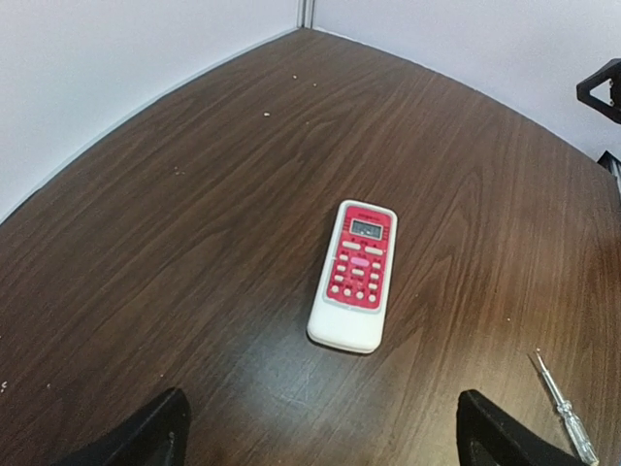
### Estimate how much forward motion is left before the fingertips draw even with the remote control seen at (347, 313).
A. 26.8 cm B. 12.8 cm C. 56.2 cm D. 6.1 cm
B. 12.8 cm

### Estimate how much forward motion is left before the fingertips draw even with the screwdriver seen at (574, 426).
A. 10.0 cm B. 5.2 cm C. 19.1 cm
B. 5.2 cm

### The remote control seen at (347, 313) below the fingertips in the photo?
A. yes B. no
B. no

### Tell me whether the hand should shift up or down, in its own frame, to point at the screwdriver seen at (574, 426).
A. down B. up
A. down

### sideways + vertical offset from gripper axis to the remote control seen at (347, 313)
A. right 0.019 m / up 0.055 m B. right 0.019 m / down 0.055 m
B. right 0.019 m / down 0.055 m

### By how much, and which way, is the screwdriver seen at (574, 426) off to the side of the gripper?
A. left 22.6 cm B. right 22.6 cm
B. right 22.6 cm

